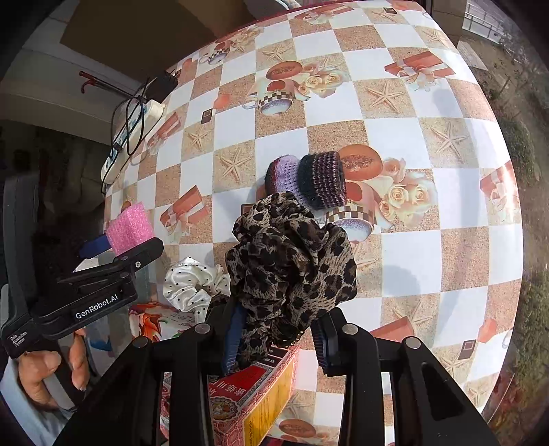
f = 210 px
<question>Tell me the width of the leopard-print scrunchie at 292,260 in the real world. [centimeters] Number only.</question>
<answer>6</answer>
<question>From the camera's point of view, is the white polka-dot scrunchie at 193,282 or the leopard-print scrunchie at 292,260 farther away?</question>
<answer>white polka-dot scrunchie</answer>
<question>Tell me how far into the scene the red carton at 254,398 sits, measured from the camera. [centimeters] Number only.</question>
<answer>12</answer>
